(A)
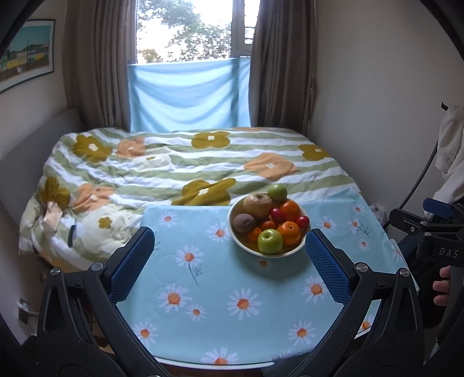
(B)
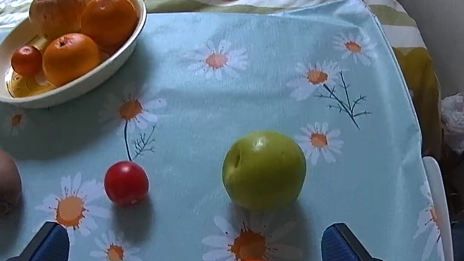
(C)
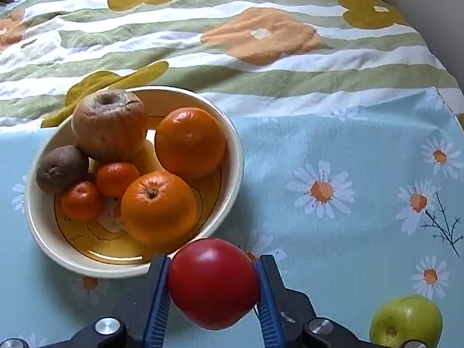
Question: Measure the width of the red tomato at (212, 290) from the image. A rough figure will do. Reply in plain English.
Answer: It's about 29 millimetres across.

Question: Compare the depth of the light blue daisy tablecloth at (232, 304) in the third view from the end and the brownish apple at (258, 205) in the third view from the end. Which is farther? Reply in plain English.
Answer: The brownish apple.

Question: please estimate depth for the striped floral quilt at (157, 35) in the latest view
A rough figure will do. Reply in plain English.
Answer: Around 778 millimetres.

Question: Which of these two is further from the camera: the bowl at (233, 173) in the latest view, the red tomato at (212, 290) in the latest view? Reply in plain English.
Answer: The more distant is the bowl.

